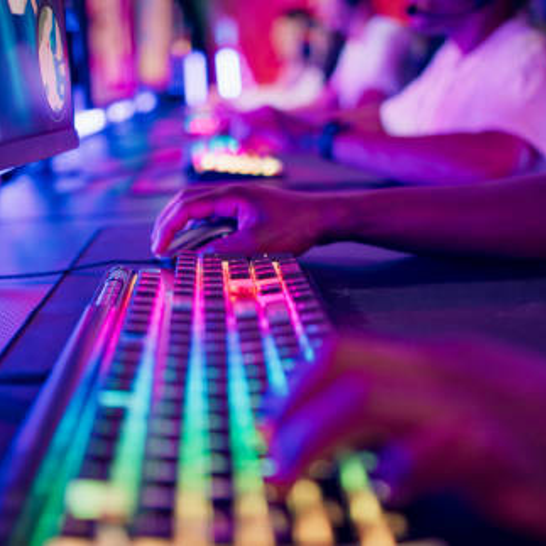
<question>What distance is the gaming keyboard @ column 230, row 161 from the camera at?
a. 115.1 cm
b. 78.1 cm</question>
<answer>a</answer>
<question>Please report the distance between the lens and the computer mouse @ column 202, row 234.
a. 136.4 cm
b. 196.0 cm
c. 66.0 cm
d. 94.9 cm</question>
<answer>c</answer>
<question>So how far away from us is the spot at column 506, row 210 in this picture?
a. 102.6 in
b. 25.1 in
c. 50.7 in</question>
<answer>b</answer>
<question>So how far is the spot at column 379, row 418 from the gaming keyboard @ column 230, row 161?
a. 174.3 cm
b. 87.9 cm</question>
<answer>b</answer>
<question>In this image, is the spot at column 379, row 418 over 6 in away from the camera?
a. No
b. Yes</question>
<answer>b</answer>
